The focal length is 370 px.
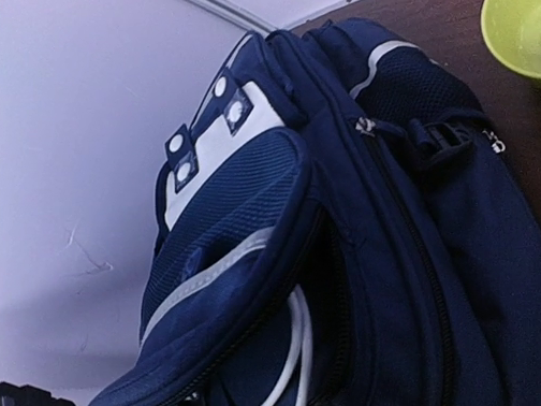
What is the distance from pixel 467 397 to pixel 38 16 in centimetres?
69.5

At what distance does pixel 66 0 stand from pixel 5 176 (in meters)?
0.31

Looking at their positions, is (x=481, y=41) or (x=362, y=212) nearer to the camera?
(x=362, y=212)

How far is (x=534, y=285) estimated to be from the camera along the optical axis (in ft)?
0.40

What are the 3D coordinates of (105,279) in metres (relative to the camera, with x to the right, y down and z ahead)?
(-0.290, 0.134, 0.588)

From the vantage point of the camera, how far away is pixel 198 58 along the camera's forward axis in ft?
2.03

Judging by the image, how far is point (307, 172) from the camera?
0.13 meters

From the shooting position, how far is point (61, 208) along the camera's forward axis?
0.54 meters

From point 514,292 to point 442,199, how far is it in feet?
0.20

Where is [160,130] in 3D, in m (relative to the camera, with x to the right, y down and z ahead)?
(-0.189, -0.127, 0.605)

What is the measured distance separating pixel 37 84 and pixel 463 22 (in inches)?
23.36

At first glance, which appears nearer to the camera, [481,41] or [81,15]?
[481,41]

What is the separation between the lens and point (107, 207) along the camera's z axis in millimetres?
577

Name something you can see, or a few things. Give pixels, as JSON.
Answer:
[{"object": "white cord", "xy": [297, 363]}]

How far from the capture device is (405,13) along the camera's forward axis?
34.9 cm

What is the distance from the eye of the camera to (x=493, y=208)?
5.94 inches

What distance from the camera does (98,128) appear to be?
550 millimetres

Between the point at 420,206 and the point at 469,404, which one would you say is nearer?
the point at 469,404
